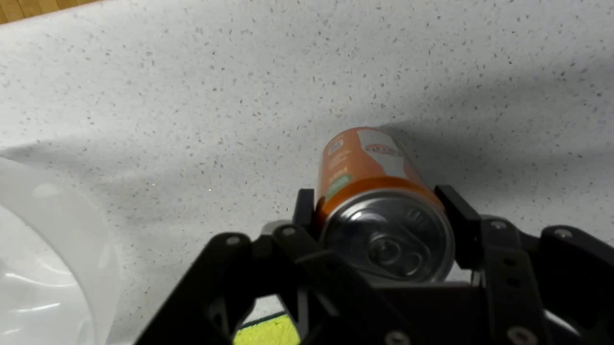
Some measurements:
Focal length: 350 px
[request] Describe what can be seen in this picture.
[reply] A black gripper is around an orange drink can above a pale speckled surface, with part of a round white object at the left and something yellow-green at the bottom.
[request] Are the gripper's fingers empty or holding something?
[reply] Holding something
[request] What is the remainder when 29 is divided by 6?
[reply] 5
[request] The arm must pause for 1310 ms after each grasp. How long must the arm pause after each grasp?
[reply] 1310 ms
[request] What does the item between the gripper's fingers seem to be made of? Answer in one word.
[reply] Metal
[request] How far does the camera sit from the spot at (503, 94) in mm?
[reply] 255 mm.
